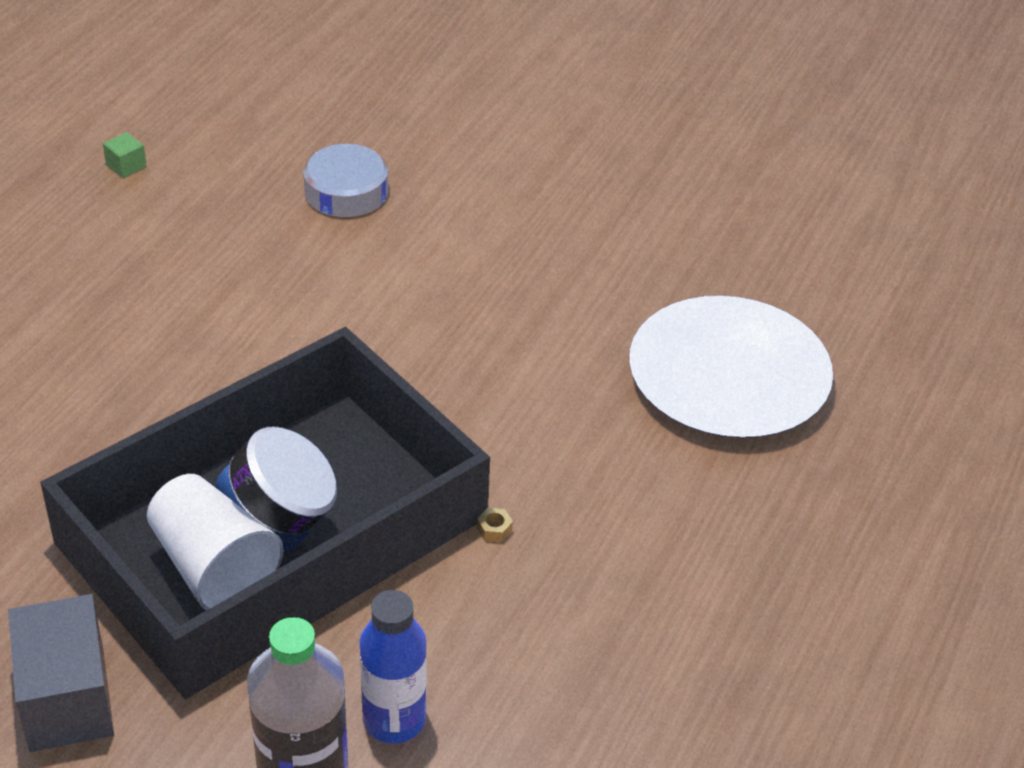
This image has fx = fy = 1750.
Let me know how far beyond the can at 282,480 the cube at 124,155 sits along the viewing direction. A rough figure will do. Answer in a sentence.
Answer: With the can at 282,480 set to zero depth, the cube at 124,155 sits at 0.4 metres.
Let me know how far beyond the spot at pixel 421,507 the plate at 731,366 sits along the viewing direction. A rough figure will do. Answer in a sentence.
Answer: With the spot at pixel 421,507 set to zero depth, the plate at 731,366 sits at 0.2 metres.
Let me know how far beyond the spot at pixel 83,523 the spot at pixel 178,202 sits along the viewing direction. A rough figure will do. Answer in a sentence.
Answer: With the spot at pixel 83,523 set to zero depth, the spot at pixel 178,202 sits at 0.4 metres.
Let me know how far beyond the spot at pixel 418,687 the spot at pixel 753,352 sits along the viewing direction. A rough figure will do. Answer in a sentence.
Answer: With the spot at pixel 418,687 set to zero depth, the spot at pixel 753,352 sits at 0.4 metres.
